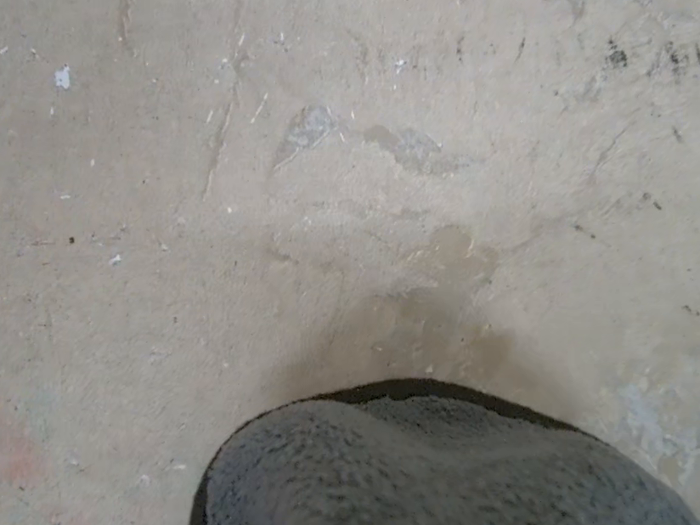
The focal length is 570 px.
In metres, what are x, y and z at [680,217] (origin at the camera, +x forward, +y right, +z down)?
(0.212, 0.121, -0.014)

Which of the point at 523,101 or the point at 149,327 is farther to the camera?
the point at 523,101

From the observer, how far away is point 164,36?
0.215m

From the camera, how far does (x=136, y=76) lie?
0.208 m

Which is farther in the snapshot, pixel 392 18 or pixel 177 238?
pixel 392 18

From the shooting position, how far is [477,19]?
0.230 meters

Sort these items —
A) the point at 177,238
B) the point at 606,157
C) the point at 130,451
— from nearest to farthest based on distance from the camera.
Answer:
the point at 130,451, the point at 177,238, the point at 606,157

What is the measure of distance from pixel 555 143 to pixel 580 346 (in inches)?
2.81

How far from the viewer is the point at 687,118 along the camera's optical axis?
8.88 inches

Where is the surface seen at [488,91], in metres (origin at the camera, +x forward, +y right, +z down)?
(0.220, 0.052, -0.058)

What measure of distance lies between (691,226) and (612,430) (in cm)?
7.9

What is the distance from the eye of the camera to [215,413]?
174 millimetres

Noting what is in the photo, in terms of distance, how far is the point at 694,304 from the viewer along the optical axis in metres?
0.202

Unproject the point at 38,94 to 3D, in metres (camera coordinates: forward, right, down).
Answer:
(0.203, -0.108, -0.053)

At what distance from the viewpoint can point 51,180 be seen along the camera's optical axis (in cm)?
19.3

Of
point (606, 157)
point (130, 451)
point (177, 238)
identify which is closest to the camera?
point (130, 451)

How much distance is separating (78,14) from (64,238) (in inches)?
3.16

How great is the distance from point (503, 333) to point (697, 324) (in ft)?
0.230

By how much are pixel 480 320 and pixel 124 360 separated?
0.381 feet

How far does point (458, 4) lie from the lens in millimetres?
232

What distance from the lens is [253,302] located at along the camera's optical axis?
7.34 inches

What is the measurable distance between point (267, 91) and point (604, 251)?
0.432ft

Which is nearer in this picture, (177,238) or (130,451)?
(130,451)
